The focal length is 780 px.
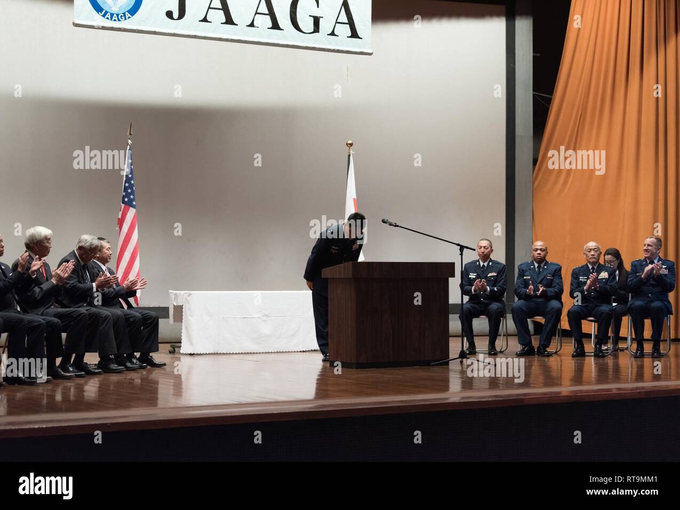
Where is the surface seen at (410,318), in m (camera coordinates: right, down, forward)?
(0.54, 0.48, 5.95)

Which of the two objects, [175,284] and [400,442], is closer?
[400,442]

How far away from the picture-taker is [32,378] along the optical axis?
510cm

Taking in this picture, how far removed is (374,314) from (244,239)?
3614 mm

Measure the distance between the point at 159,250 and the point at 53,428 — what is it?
563cm

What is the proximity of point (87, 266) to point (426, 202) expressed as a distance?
4.85m

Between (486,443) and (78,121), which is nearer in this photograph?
(486,443)

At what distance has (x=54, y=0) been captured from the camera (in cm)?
850

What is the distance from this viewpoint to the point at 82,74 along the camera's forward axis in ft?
28.2

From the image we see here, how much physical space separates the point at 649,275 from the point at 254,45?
499 centimetres

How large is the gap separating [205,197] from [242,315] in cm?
185

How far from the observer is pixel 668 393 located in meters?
4.52

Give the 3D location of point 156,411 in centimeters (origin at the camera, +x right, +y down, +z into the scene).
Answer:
(-88, 75, 375)

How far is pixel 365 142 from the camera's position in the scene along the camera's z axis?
9469mm

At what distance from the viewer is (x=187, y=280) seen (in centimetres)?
889

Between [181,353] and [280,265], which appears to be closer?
[181,353]

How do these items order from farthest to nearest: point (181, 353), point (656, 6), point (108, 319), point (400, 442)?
point (656, 6)
point (181, 353)
point (108, 319)
point (400, 442)

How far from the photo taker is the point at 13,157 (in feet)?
27.2

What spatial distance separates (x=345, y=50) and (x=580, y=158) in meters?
3.28

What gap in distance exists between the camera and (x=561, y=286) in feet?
23.8

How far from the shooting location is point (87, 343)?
5.56 m

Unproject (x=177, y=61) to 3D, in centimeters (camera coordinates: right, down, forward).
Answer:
(-185, -220, 889)

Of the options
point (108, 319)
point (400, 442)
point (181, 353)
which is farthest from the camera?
point (181, 353)
